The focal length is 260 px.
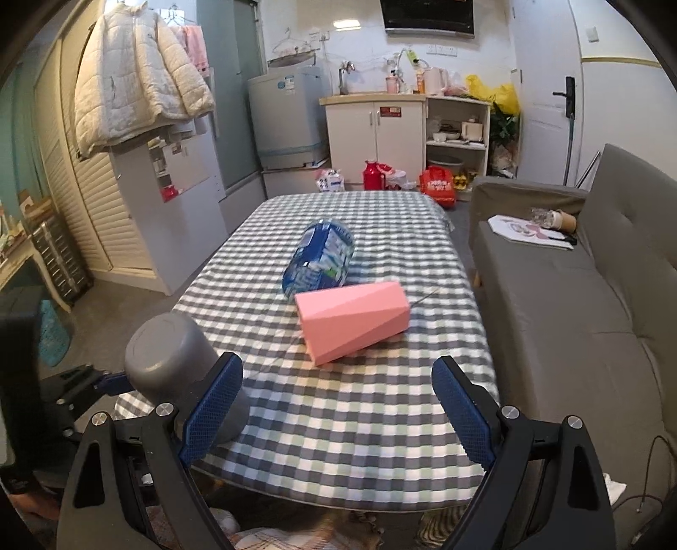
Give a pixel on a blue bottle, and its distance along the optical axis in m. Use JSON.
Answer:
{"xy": [322, 258], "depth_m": 0.260}

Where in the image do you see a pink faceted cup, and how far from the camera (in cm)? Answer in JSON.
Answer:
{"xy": [353, 322], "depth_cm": 21.3}

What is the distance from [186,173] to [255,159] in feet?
2.693

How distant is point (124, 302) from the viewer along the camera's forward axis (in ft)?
3.925

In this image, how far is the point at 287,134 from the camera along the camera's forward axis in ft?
5.540

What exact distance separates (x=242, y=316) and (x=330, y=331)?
0.468 ft

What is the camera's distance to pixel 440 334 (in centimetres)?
24.6

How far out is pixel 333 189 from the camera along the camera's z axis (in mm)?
1828

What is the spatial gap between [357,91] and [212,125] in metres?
1.209

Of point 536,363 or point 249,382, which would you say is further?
point 536,363

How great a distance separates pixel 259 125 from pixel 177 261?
1.217 meters

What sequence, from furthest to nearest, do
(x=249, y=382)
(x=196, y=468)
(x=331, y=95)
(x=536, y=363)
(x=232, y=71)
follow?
(x=331, y=95)
(x=232, y=71)
(x=536, y=363)
(x=249, y=382)
(x=196, y=468)

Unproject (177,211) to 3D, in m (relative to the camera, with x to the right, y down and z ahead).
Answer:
(-0.869, -0.391, 1.174)

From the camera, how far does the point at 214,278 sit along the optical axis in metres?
0.368

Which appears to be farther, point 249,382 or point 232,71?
point 232,71

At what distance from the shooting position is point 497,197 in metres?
0.841

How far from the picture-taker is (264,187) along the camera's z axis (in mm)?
2030

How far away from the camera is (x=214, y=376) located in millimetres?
89

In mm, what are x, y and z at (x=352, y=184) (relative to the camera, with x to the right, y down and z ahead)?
(106, -775, 1919)

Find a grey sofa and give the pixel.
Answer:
(571, 296)
